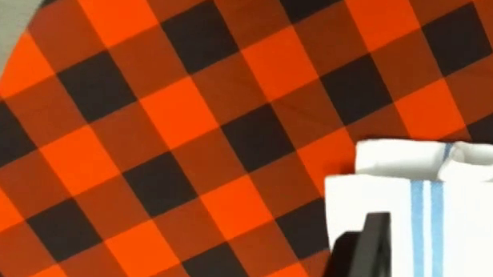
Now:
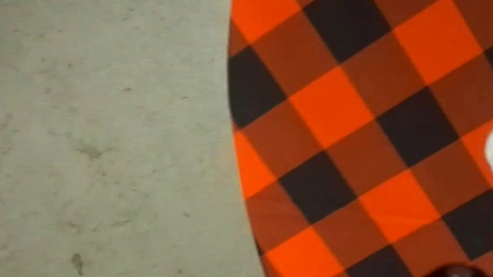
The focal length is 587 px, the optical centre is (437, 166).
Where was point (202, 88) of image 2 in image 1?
hidden
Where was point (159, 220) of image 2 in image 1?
out of view
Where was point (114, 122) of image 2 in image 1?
out of view
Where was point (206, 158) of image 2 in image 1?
hidden
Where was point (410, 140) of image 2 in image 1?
out of view
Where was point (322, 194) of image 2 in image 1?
out of view
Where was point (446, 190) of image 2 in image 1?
out of view
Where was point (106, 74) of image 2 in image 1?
out of view
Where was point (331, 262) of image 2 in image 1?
out of view
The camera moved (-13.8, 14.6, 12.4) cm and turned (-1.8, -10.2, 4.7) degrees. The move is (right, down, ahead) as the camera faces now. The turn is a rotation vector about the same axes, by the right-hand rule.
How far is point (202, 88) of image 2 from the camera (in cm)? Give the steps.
In image 1: hidden, so can't triangulate
Depth by eye ≈ 119.4 cm
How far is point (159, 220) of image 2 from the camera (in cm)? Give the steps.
In image 1: out of view, so can't triangulate
Depth by eye ≈ 129.2 cm
